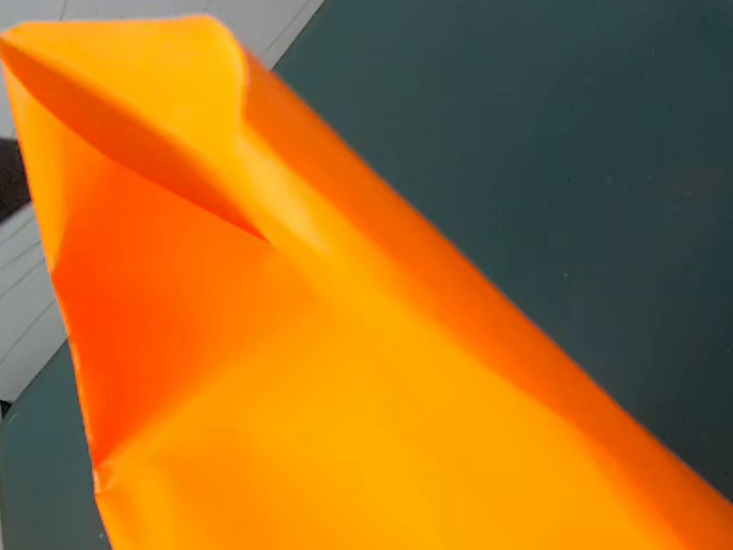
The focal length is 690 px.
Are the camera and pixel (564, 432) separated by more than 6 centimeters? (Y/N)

Y

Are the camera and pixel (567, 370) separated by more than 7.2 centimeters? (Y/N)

Y

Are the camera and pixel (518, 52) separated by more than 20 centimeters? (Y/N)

Y

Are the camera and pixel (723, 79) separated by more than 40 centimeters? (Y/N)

N

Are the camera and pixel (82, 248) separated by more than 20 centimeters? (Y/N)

N

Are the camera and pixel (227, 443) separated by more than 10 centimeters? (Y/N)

Y

